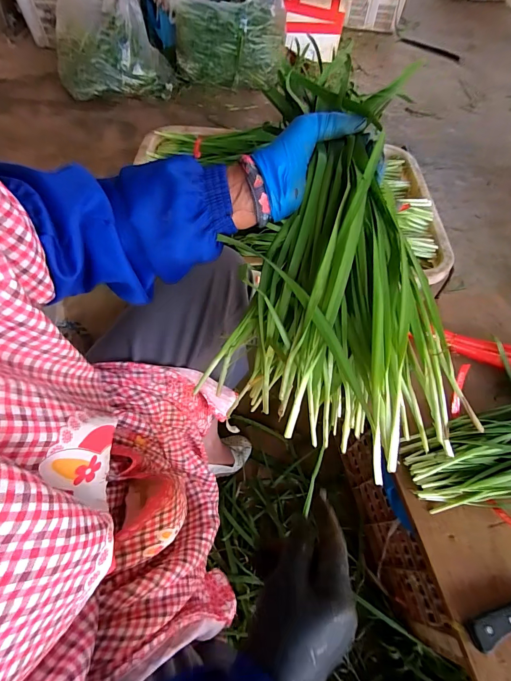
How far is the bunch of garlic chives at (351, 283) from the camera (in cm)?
32.6
